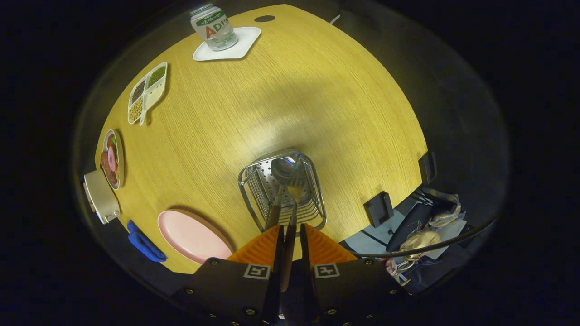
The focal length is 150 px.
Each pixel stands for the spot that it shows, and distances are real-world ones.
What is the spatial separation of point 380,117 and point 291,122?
0.178 meters

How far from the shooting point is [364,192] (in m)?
0.268

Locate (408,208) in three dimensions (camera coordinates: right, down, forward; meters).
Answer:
(1.110, 0.440, 1.064)

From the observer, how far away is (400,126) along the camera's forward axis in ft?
0.803

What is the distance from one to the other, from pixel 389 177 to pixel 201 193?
0.385 m

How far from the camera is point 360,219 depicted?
275 millimetres

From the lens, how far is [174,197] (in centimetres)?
24.8

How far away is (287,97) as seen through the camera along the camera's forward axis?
0.228 m

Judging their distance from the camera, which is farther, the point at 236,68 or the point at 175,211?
the point at 175,211

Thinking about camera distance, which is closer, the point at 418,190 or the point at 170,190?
the point at 170,190

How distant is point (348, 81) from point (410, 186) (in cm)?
29.8

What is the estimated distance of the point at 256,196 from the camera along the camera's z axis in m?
0.248

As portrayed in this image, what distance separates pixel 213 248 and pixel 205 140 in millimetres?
287

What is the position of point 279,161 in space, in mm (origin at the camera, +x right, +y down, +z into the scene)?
(-20, -14, 228)

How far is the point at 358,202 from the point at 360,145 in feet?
0.420

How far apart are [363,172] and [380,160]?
0.048m

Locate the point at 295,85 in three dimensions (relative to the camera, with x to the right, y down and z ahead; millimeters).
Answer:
(5, -170, 224)

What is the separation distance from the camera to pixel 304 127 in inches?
9.42

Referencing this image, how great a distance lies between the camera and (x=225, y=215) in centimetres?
26.1

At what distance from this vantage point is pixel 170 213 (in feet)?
0.780

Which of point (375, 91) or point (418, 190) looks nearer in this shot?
point (375, 91)

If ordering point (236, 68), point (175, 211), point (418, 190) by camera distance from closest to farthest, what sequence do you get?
point (236, 68) → point (175, 211) → point (418, 190)

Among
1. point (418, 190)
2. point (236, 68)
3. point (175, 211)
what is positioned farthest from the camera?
point (418, 190)
